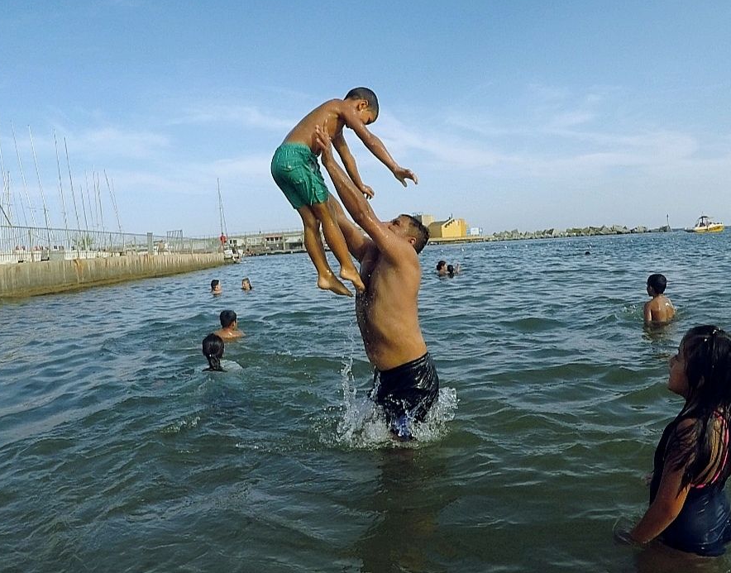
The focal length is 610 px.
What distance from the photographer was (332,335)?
11471 millimetres

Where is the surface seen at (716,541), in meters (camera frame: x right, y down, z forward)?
(1.79, 1.30, 3.06)

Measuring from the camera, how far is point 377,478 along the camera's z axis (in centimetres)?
458

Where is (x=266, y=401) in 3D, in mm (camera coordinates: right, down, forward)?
(-1145, 1333, 7074)

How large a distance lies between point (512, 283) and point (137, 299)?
12492 millimetres

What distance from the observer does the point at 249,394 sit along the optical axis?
734 cm

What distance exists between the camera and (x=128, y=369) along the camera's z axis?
9.19 meters

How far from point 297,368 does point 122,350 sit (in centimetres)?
390

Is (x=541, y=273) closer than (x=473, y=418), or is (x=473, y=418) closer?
(x=473, y=418)

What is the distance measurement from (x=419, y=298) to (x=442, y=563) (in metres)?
13.0

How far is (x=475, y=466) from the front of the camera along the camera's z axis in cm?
472

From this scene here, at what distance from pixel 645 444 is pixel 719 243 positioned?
2082 inches

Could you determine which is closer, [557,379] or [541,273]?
[557,379]

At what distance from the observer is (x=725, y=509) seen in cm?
308

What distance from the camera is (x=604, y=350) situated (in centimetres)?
863

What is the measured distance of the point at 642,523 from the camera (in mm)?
3111

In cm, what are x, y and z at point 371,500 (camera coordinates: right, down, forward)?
(4, 148, 420)

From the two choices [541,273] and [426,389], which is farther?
[541,273]

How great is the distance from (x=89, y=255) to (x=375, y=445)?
28038 mm

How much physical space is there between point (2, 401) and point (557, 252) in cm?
4611

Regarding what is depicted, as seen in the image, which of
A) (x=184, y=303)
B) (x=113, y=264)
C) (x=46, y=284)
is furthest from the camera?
(x=113, y=264)

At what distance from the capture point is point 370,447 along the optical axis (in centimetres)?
519

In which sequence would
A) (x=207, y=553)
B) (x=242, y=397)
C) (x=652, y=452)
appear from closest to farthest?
1. (x=207, y=553)
2. (x=652, y=452)
3. (x=242, y=397)
